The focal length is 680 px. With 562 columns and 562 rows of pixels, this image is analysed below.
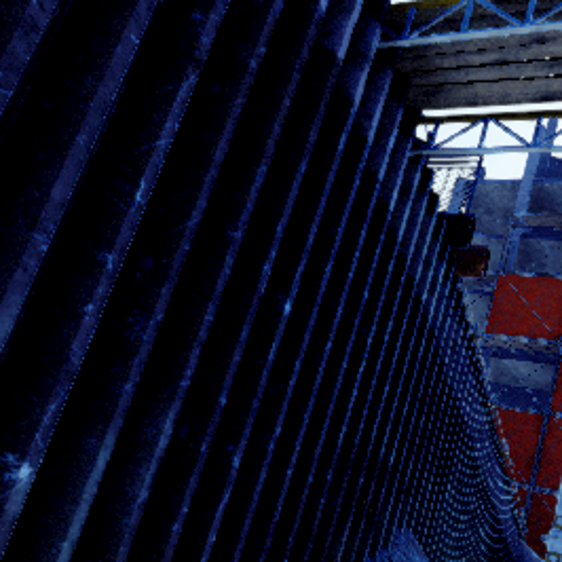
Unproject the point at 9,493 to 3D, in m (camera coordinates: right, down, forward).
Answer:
(-1.28, 1.00, 2.95)

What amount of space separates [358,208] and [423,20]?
1806 mm

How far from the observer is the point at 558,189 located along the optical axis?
149 ft

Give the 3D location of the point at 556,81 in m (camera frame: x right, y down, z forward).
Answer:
(2.59, -1.82, 7.18)

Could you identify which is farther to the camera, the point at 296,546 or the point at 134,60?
the point at 296,546

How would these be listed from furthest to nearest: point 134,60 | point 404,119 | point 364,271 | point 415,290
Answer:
point 415,290 → point 404,119 → point 364,271 → point 134,60

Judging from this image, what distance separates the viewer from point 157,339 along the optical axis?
4.17 meters

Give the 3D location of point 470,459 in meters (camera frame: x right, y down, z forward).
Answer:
(3.77, 3.66, 13.64)

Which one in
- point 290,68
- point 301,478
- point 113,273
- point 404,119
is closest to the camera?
point 113,273

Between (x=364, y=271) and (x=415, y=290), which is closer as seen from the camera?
(x=364, y=271)

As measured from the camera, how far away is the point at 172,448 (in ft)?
14.3

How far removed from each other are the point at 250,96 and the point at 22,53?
223 cm

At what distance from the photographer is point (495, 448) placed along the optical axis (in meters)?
16.5

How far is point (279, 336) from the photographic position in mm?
5393

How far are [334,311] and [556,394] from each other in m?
32.7

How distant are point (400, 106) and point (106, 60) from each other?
179 inches

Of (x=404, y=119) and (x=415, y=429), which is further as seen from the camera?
(x=415, y=429)

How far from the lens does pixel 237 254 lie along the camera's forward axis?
4989mm

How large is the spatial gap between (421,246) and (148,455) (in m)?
5.70

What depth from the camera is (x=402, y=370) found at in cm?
862

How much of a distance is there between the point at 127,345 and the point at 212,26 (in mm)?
1946

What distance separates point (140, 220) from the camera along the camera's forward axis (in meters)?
3.96

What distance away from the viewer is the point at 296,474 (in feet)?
20.1
